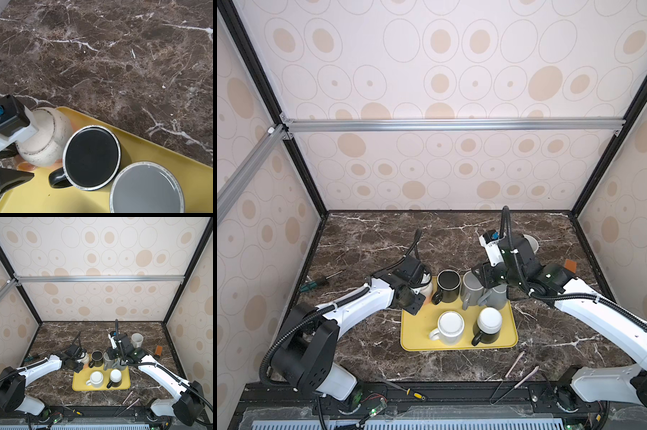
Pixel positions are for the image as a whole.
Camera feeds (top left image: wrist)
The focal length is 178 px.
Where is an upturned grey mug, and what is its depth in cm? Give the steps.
Position in the image: (146, 199)
Endpoints: (109, 201), (184, 206)
Size in the image = sqrt((184 - 109)^2 + (206 - 201)^2) = 75 px
Actual size ≈ 7.4 cm
Distance from the camera = focal length * actual size / size in the image = 178 * 7.4 / 75 = 17.6 cm
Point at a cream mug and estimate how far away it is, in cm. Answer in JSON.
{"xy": [43, 139], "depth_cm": 25.5}
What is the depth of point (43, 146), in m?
0.251
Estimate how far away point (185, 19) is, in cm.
38.8
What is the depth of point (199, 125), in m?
0.307
